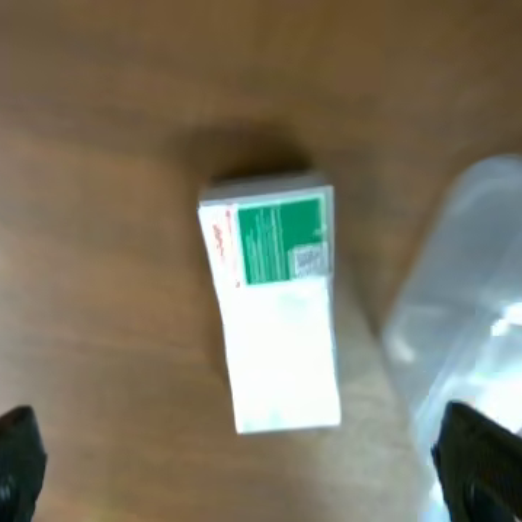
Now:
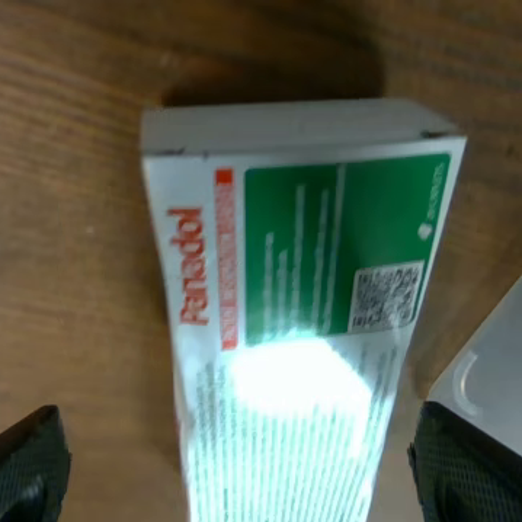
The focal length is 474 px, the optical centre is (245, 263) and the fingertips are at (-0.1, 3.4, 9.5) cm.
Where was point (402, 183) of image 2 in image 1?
[301, 212]
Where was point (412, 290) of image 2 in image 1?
[318, 259]
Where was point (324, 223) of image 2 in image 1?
[269, 230]
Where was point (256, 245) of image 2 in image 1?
[243, 240]
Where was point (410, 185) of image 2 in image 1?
[305, 212]
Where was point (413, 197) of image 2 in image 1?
[308, 217]
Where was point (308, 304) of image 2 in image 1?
[269, 266]
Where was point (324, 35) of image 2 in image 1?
[280, 146]
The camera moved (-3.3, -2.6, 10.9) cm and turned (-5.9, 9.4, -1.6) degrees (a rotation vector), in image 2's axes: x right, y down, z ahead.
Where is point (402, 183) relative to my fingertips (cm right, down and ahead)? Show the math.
Same point in image 1: (301, 212)
Lens distortion: small
Without the rotation = (301, 212) rotated by (5.9, -9.4, 1.6) degrees = (225, 163)
Disparity in x = 225 - 402 = -177 px
Pixels from centre = 225 - 245 = -20 px
Depth = (focal length * move right - pixels from centre * move ahead) / disparity = (474 * (-3.3) - (-20) * 10.9) / (-177) = (-1564.2 - (-218)) / (-177) = -1346.2 / (-177) = 7.6 cm
Right of the camera = (x - centre x) * depth / focal length = (402 - 245) * 7.6 / 474 = 2.5 cm
Down from the camera = (y - centre y) * depth / focal length = (183 - 263) * 7.6 / 474 = -1.3 cm
From the fingertips = (right, down, depth) - fingertips = (2.5, -1.3, 7.6) - (-0.1, 3.4, 9.5) = (2.6, -4.7, -1.9) cm
Between the fingers? no
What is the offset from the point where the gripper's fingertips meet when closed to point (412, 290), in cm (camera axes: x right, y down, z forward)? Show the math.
Same point in image 1: (318, 259)
Lens distortion: small
Without the rotation = (318, 259) rotated by (5.9, -9.4, 1.6) degrees = (241, 211)
Disparity in x = 241 - 412 = -171 px
Pixels from centre = 241 - 245 = -4 px
Depth = (focal length * move right - pixels from centre * move ahead) / disparity = (474 * (-3.3) - (-4) * 10.9) / (-171) = (-1564.2 - (-43.6)) / (-171) = -1520.6 / (-171) = 8.9 cm
Right of the camera = (x - centre x) * depth / focal length = (412 - 245) * 8.9 / 474 = 3.1 cm
Down from the camera = (y - centre y) * depth / focal length = (290 - 263) * 8.9 / 474 = 0.5 cm
From the fingertips = (right, down, depth) - fingertips = (3.1, 0.5, 8.9) - (-0.1, 3.4, 9.5) = (3.2, -2.9, -0.6) cm
Between the fingers? no
